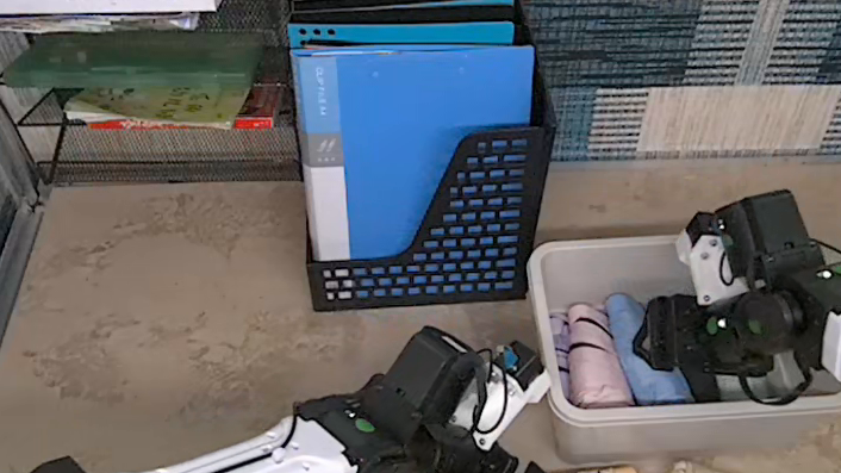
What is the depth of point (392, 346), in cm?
105.5
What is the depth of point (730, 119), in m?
1.229
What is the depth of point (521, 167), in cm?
92.6
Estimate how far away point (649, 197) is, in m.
1.213
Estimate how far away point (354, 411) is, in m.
0.672
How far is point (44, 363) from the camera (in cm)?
104.5
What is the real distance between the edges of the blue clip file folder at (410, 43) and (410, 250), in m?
0.226
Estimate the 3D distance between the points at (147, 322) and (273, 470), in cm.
56.4
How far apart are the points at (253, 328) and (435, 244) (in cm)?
24.5
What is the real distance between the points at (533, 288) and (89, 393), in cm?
51.3
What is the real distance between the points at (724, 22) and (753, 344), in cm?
52.2
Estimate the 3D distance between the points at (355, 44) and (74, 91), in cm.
34.4
